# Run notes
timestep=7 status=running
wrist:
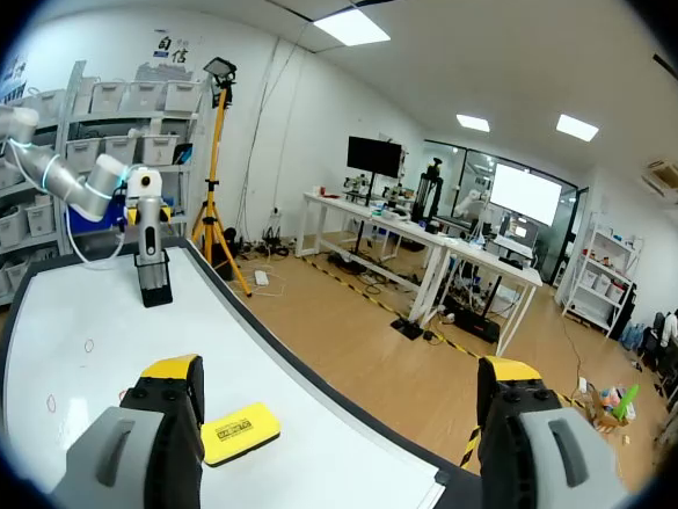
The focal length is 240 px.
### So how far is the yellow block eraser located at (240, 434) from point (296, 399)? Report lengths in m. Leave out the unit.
0.11

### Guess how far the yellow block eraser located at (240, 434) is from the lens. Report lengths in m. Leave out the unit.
0.21

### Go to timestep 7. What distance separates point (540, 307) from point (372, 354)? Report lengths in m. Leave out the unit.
2.89

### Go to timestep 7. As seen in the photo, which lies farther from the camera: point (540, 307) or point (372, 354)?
point (540, 307)

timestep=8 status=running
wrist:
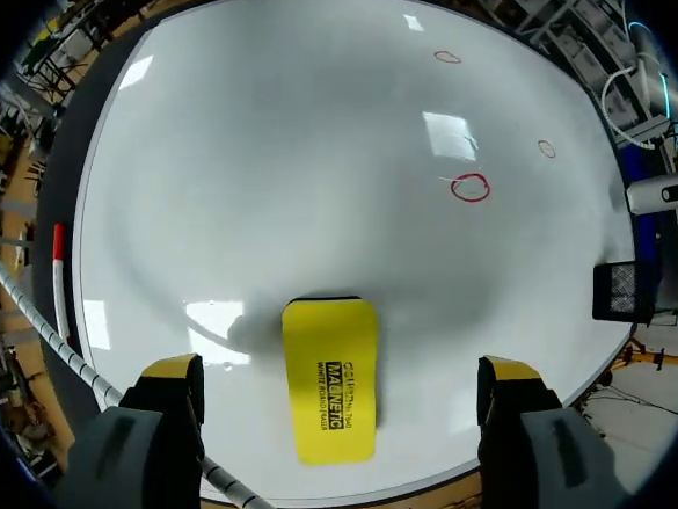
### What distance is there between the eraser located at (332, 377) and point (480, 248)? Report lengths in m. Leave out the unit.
0.14

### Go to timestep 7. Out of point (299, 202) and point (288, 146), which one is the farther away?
point (299, 202)

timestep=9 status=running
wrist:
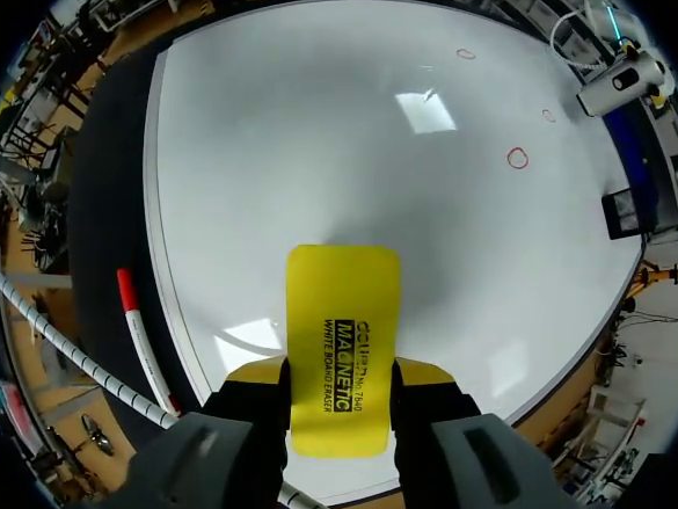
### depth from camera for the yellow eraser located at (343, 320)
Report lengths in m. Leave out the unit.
0.09

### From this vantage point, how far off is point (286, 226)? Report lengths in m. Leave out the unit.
0.17

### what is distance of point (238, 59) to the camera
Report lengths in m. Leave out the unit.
0.18

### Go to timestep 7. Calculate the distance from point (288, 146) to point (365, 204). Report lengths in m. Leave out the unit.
1.25

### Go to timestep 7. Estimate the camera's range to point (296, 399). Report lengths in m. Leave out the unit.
0.31

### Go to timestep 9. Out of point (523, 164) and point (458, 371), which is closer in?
point (458, 371)

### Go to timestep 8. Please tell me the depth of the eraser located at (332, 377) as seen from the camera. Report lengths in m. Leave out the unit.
0.12

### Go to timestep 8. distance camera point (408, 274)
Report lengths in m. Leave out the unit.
0.15

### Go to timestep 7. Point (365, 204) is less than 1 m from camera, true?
Nope.

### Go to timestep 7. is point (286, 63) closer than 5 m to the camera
Yep.

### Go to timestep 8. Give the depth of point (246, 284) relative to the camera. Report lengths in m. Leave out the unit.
0.14

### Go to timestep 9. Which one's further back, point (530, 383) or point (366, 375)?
point (530, 383)

